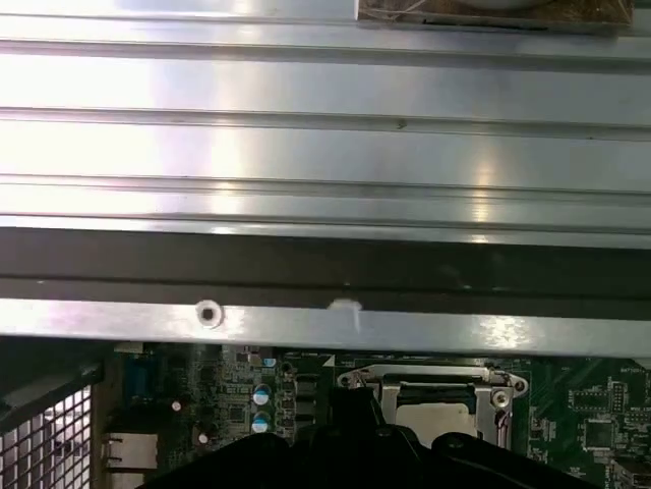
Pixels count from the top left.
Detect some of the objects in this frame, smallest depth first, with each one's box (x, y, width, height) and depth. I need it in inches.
1. black metal mesh panel: [0, 386, 91, 103], 6.0 in
2. green computer motherboard: [125, 344, 526, 144], 8.6 in

